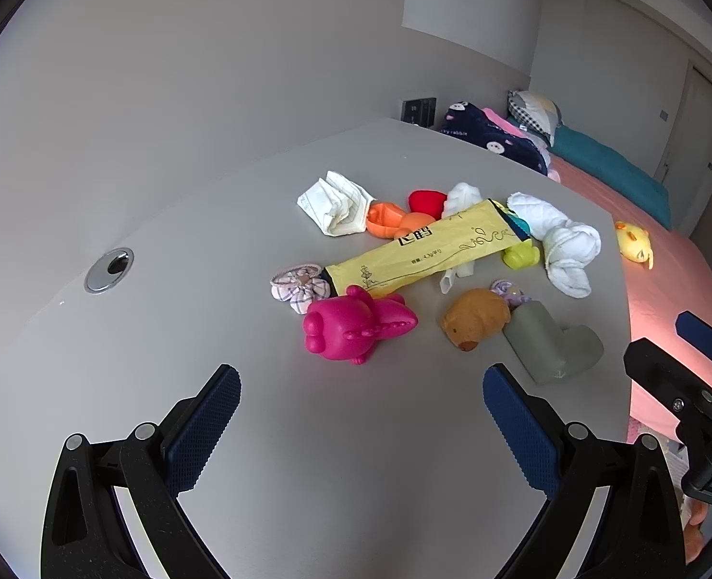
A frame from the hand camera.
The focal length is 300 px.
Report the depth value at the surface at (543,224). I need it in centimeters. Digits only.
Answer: 27.2
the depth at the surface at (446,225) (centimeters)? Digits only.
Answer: 19.6
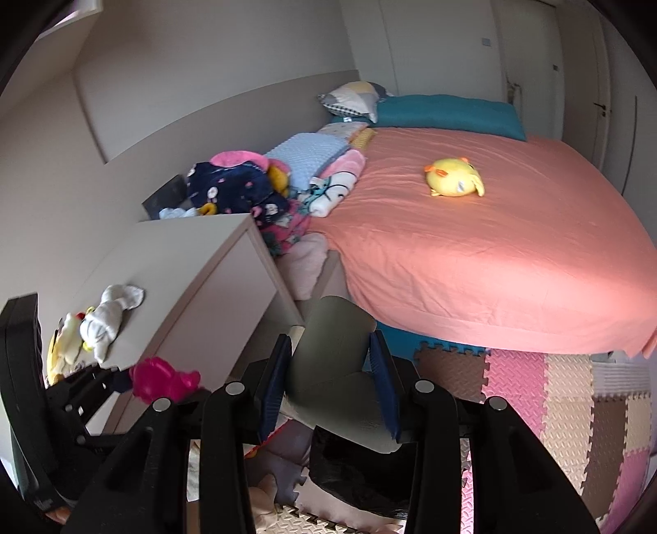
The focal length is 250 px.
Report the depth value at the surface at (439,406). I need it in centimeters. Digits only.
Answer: 6.5
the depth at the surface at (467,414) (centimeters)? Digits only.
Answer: 6.6
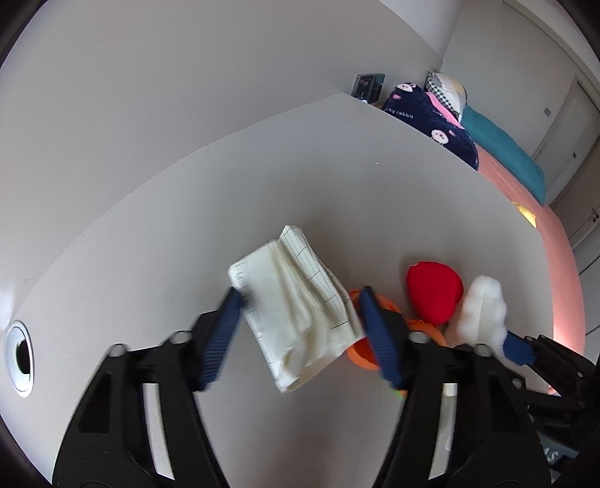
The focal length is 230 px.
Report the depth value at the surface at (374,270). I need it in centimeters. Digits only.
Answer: 15.9
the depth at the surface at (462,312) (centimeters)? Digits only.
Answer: 11.8
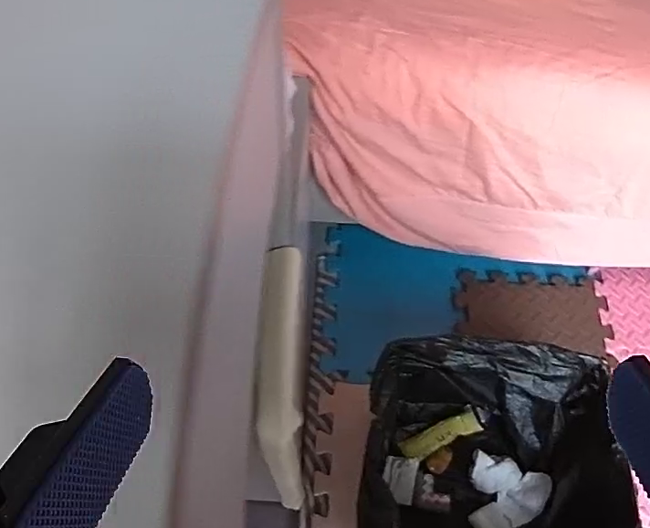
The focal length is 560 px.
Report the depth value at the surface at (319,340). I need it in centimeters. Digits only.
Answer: 99.2
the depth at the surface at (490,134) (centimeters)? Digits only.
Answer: 77.5
